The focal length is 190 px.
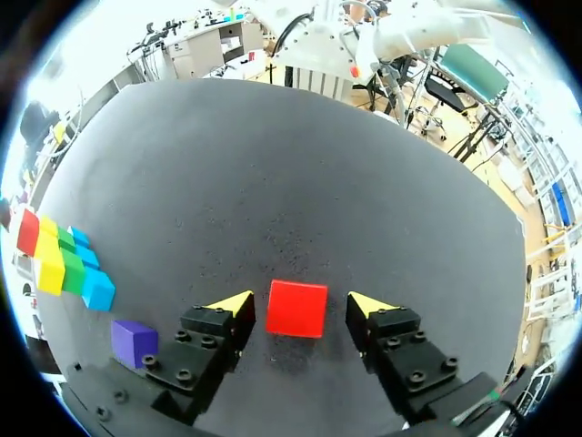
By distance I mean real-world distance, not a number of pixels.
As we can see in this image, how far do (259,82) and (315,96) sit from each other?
0.100 metres

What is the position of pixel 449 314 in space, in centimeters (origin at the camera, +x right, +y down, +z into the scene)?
(13.1, 8.1, 11.5)

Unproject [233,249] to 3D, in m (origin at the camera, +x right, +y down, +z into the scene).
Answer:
(-0.050, 0.020, 0.136)

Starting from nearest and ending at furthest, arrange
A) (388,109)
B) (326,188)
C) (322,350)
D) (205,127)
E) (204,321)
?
(204,321), (322,350), (326,188), (205,127), (388,109)

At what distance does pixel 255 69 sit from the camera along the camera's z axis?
1.581 meters

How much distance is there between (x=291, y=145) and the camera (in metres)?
0.180

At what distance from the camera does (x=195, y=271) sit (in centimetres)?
12.7

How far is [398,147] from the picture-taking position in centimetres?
19.0

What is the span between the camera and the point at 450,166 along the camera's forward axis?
0.610ft

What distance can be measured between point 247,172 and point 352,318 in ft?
0.470

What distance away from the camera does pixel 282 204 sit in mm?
153

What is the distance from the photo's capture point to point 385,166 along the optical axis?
0.175m

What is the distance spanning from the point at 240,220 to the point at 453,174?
9.91 inches

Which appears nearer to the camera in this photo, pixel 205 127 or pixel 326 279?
pixel 326 279

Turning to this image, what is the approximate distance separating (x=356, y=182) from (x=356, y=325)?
0.120 meters

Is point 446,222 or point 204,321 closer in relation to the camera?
point 204,321

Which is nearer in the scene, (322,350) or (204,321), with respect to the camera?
(204,321)

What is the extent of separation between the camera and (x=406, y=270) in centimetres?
13.2

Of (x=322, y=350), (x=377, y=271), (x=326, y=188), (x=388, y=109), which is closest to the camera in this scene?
(x=322, y=350)

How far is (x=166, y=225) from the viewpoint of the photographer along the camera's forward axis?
142 mm

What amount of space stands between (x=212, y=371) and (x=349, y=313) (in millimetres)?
81

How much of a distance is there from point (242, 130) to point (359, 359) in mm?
241

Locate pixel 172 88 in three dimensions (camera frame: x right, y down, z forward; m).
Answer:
(-0.266, -0.279, 0.258)
